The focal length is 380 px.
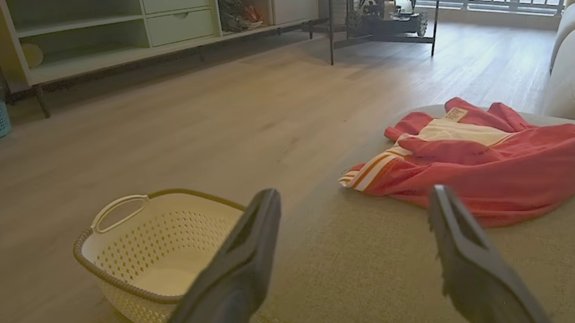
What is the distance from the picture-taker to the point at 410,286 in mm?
262

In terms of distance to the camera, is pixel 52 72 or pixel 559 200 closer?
pixel 559 200

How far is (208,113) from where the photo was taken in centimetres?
169.6

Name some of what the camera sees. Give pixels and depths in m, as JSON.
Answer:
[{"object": "garment", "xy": [491, 162], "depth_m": 0.319}]

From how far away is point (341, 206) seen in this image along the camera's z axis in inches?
14.22

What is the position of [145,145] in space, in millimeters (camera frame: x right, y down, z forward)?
(-494, -56, 1446)

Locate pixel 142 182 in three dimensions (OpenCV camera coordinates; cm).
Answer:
(-42.6, 6.4, 121.9)

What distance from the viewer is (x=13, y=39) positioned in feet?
5.108

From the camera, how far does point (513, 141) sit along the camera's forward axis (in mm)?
357

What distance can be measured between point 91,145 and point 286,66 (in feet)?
4.047

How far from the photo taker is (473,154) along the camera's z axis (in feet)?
1.103

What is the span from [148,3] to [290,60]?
0.856 meters

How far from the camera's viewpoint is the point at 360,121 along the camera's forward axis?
1525 mm

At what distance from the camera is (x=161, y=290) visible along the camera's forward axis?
0.776 metres

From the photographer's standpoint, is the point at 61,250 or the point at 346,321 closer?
the point at 346,321

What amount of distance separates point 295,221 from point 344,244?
2.70 inches

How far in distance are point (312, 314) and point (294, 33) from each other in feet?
10.557

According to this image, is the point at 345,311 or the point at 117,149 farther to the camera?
the point at 117,149
